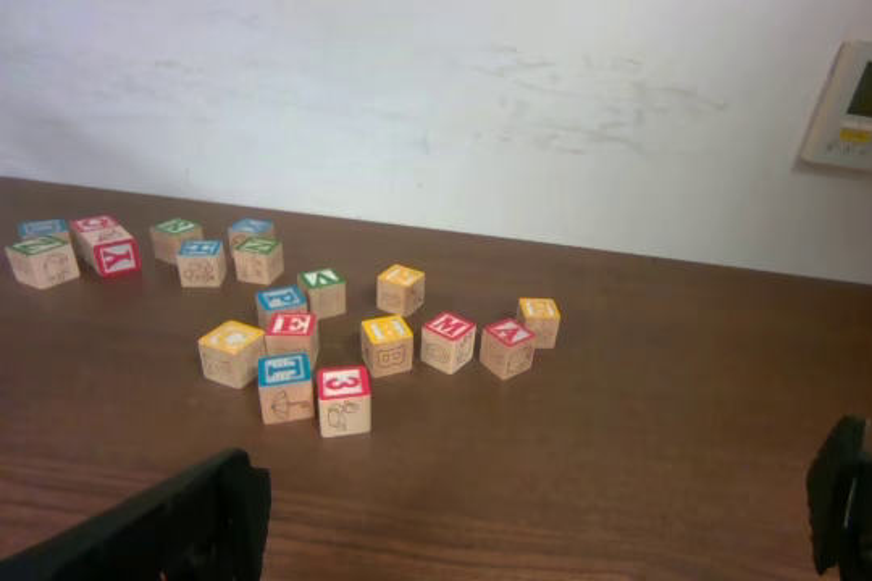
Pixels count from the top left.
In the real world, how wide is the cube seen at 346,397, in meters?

Maybe 0.03 m.

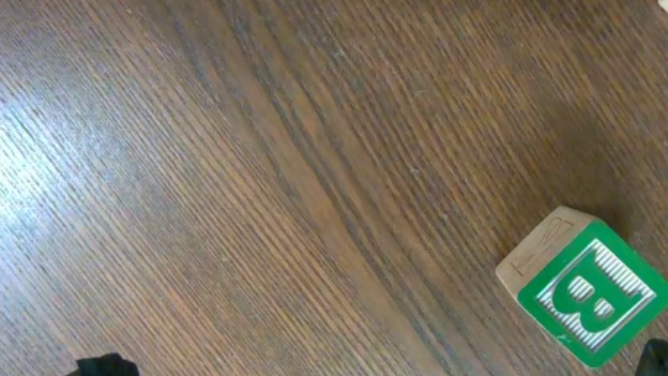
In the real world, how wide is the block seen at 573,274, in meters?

Maybe 0.04 m.

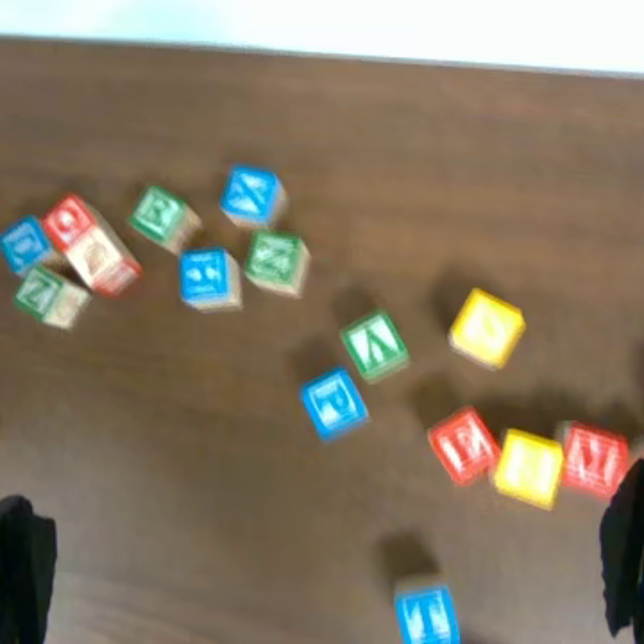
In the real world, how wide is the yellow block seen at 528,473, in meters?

Maybe 0.03 m.

